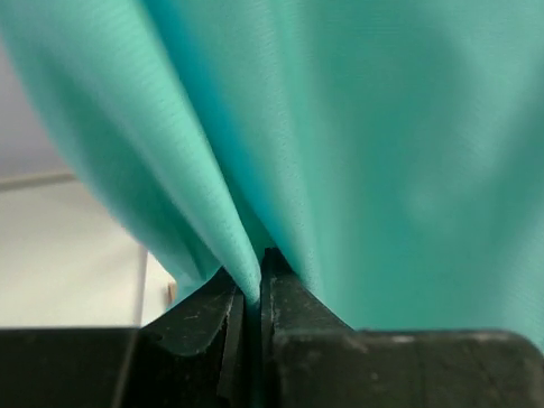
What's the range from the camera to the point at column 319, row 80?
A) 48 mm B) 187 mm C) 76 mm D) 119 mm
D
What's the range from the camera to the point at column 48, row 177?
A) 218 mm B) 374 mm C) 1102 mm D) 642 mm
D
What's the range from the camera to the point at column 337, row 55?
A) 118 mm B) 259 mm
A
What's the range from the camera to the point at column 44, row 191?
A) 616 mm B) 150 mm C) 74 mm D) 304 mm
A
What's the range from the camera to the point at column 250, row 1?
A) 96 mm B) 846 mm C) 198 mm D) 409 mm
A
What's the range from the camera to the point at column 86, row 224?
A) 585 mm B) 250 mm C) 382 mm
A
